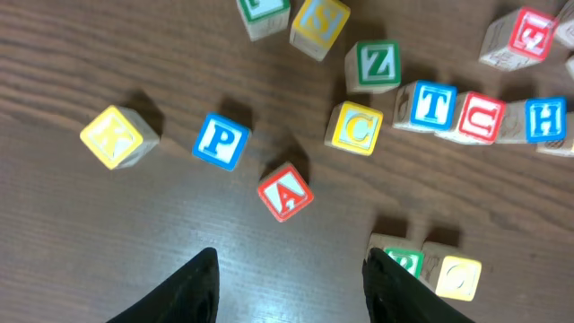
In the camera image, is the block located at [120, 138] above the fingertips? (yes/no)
Yes.
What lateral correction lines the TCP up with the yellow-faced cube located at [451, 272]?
Measured sideways from the fingers, the position of the yellow-faced cube located at [451, 272] is 11.9cm right.
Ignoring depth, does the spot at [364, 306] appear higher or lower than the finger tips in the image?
The spot at [364, 306] is lower in the image.
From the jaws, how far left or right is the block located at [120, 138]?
The arm's lateral step to align the jaws with the block located at [120, 138] is 10.9cm left.
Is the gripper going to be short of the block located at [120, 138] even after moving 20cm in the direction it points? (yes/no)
no
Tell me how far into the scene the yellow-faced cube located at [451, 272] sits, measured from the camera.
By my estimate, the yellow-faced cube located at [451, 272] is 21.0cm from the camera.
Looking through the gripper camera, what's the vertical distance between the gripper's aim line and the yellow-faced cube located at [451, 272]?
In the gripper frame, the vertical correction needed to align with the yellow-faced cube located at [451, 272] is 9.2cm down.
